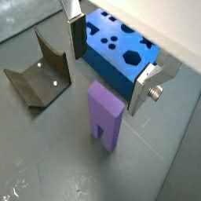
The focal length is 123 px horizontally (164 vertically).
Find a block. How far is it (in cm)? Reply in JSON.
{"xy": [104, 118], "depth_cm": 17.7}
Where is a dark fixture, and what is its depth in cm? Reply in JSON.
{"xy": [39, 75], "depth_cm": 32.0}
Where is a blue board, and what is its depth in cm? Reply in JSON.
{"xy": [118, 51], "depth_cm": 29.2}
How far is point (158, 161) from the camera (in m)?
0.225
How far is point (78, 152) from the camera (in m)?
0.234
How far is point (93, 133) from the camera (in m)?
0.246
